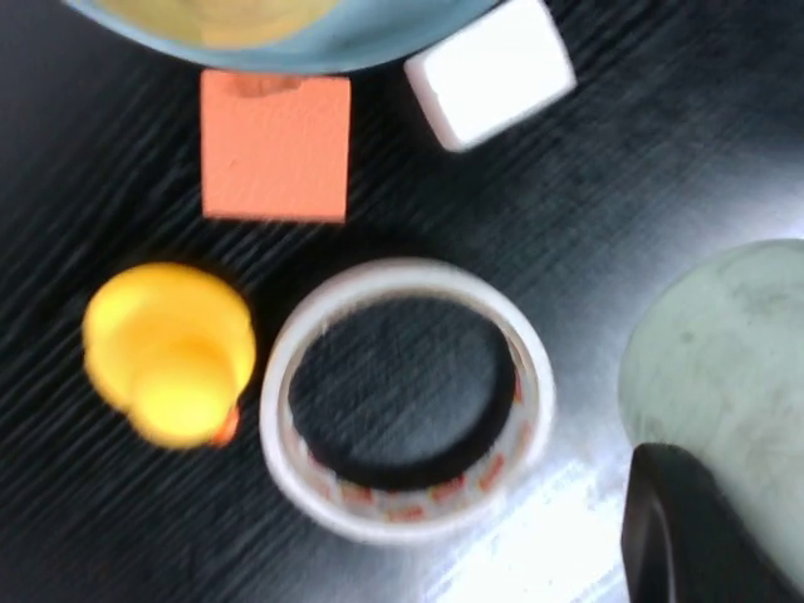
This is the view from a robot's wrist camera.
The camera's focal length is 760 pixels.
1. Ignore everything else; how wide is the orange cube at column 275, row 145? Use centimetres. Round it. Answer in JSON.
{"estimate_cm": 4}
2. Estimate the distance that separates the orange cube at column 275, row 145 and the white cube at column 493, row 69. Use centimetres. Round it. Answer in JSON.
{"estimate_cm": 7}
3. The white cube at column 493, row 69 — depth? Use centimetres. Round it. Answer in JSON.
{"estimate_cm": 23}
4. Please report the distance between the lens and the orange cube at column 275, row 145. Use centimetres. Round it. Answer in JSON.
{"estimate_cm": 22}
